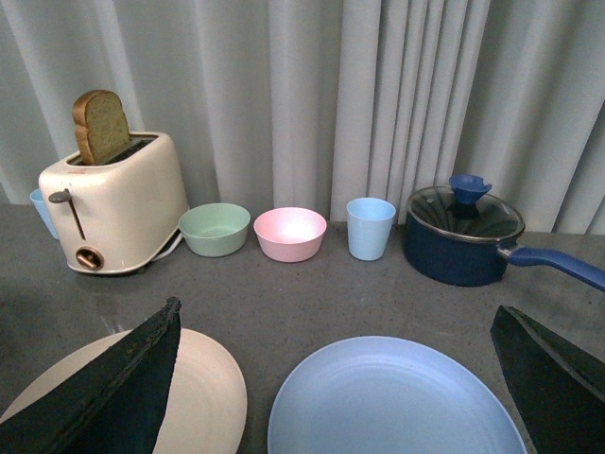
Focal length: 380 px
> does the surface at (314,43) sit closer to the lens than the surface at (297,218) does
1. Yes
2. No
1
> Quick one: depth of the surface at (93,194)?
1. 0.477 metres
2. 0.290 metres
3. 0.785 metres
1
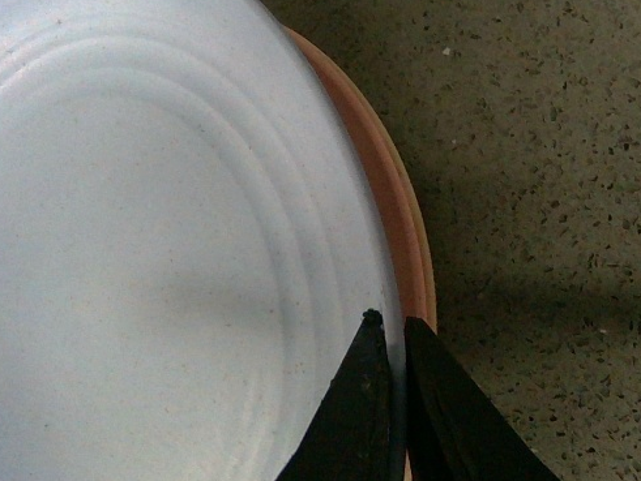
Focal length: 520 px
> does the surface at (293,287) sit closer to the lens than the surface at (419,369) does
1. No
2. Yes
1
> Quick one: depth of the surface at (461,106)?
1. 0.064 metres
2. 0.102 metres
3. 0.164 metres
3
